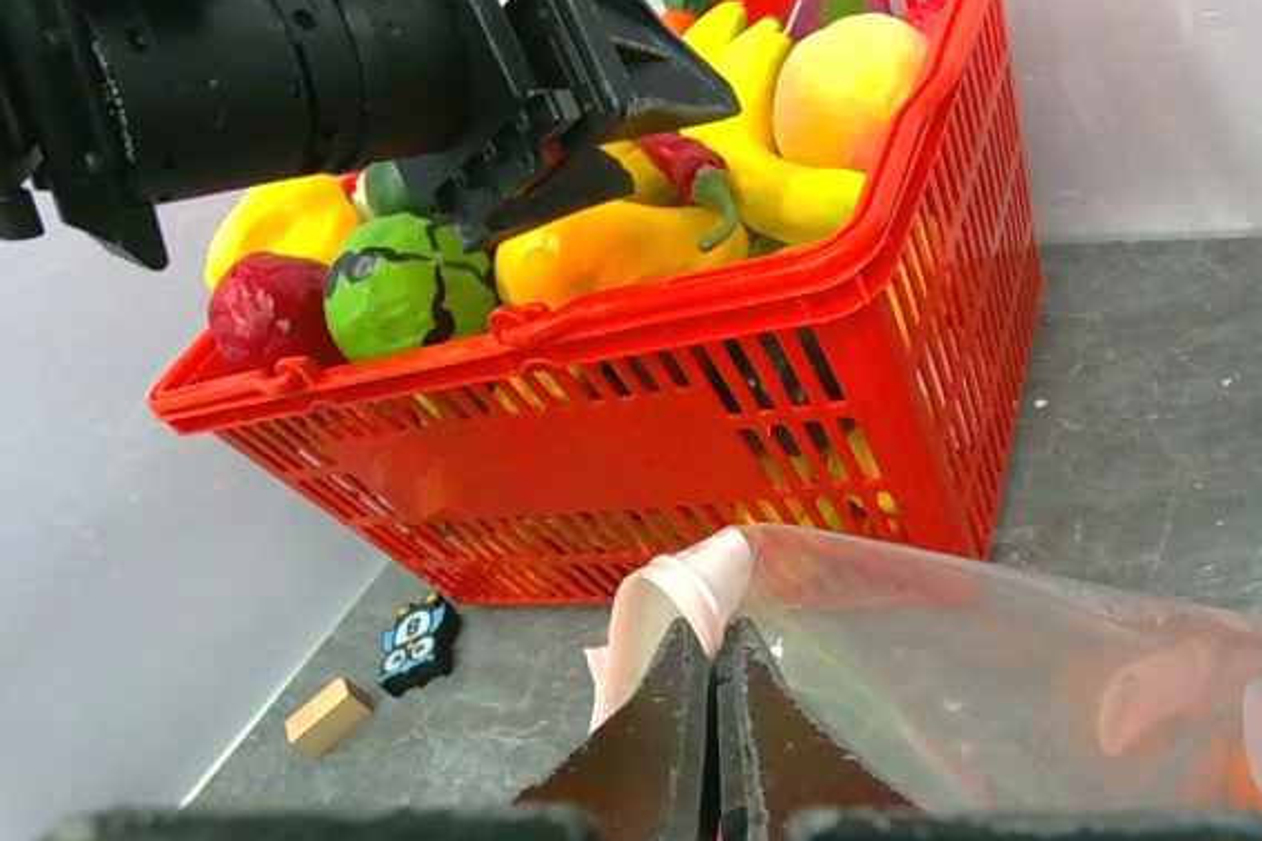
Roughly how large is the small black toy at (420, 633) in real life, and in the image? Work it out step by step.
Physical span ≈ 6.4 cm
Edge pixels: (415, 686), (425, 598)
Span in the image = √((425 − 415)² + (686 − 598)²) = 89 px
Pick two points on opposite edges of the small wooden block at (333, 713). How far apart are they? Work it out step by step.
Physical span ≈ 5.6 cm
Edge pixels: (293, 747), (358, 693)
Span in the image = √((358 − 293)² + (747 − 693)²) = 85 px
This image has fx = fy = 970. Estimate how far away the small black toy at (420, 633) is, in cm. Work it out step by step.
Distance from the camera = focal length × physical span / span in the image = 970 × 6.4 / 89 = 69.8 cm
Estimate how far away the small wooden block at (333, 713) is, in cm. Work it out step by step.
Distance from the camera = focal length × physical span / span in the image = 970 × 5.6 / 85 = 63.9 cm
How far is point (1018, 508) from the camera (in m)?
0.518
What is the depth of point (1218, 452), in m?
0.484
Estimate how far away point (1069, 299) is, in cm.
61.1
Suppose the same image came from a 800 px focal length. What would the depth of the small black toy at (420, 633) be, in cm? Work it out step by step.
Distance from the camera = focal length × physical span / span in the image = 800 × 6.4 / 89 = 57.5 cm
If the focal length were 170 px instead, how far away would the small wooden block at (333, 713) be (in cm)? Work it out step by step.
Distance from the camera = focal length × physical span / span in the image = 170 × 5.6 / 85 = 11.2 cm
